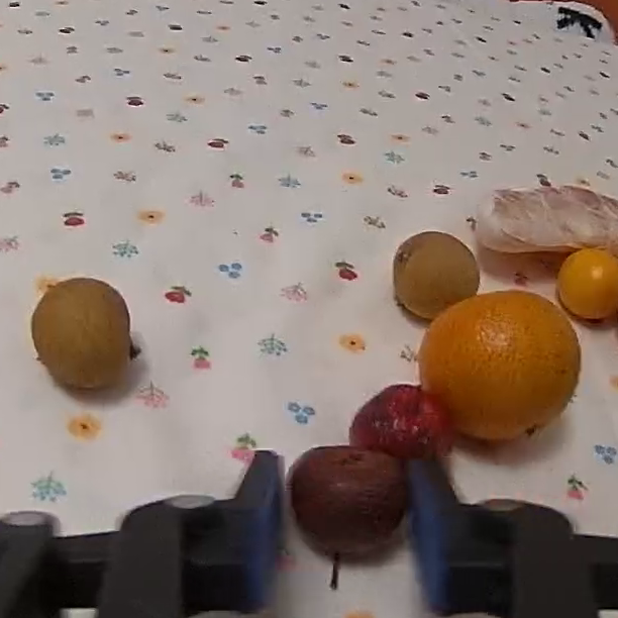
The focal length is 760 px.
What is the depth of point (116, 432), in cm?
17.3
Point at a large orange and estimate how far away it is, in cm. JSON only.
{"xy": [500, 367], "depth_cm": 17.8}
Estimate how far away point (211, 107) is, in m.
0.30
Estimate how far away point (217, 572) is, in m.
0.10
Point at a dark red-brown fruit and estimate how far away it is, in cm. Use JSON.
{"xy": [348, 500], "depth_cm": 14.5}
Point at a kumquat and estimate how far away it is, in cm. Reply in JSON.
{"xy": [593, 283], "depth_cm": 24.4}
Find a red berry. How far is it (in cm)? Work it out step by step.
Location: (401, 422)
Edges: (360, 408), (453, 435)
Size in pixels = sqrt((453 - 360)^2 + (435 - 408)^2) = 97 px
Physical size: about 2.3 cm
Distance = focal length * physical size / size in pixels = 760 * 2.3 / 97 = 18.0 cm
